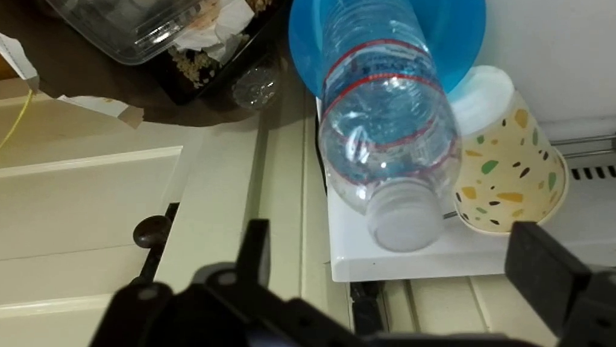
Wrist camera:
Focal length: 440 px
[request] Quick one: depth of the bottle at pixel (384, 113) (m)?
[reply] 0.180
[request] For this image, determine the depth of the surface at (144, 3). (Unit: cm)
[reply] 53.9
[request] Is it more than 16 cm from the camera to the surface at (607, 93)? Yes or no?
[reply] Yes.
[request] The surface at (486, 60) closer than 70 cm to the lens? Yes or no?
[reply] Yes.
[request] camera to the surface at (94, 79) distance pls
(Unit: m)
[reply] 0.487
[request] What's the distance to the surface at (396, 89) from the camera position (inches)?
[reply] 7.3
